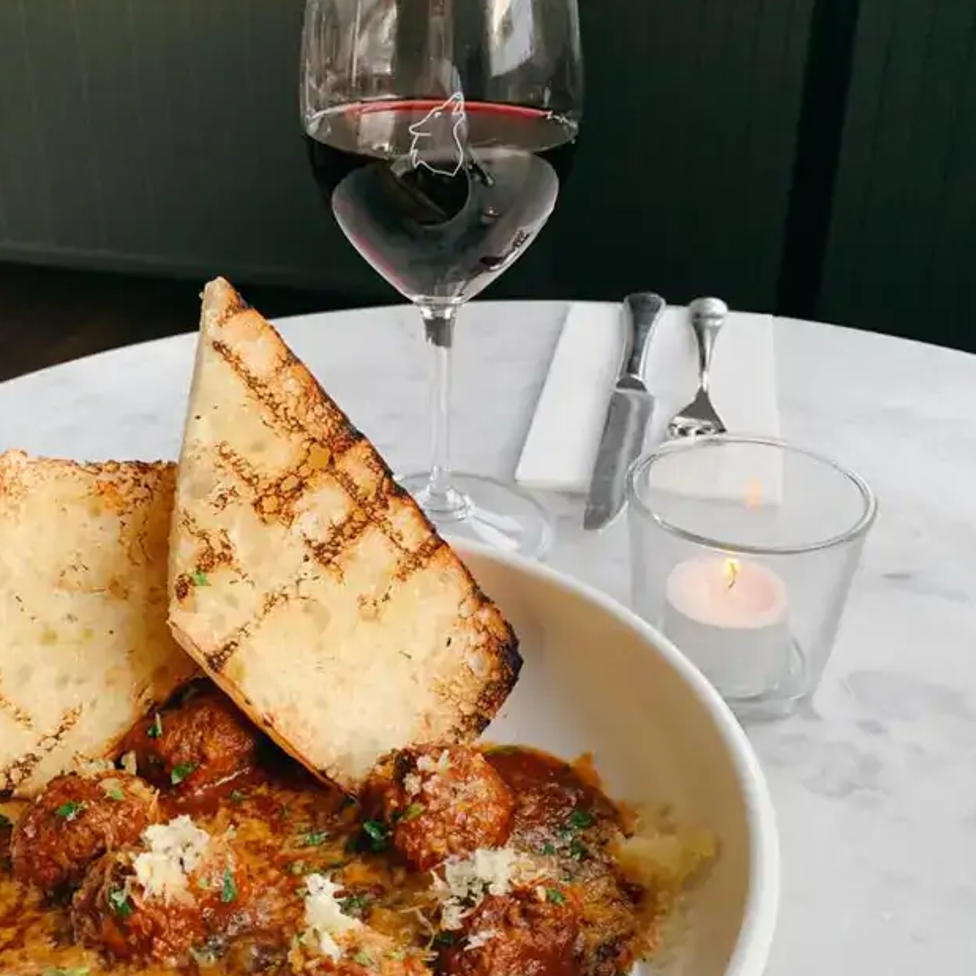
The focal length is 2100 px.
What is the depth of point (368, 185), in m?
0.68
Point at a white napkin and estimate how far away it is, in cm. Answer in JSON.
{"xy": [665, 379], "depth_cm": 81.3}
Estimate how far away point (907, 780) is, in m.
0.62
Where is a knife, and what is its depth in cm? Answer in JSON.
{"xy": [624, 412], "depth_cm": 77.2}
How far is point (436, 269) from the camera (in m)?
0.70
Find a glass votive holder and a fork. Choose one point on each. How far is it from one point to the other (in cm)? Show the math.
Glass votive holder: pixel (746, 561), depth ≈ 65.5 cm
Fork: pixel (701, 401), depth ≈ 78.5 cm
Gap in the image plane ≈ 5.7 cm
Depth gap = 78.5 - 65.5 = 13.0 cm
Straight-line distance = sqrt(gap in the image plane^2 + depth gap^2) = sqrt(5.7^2 + 13.0^2) = 14.2 cm
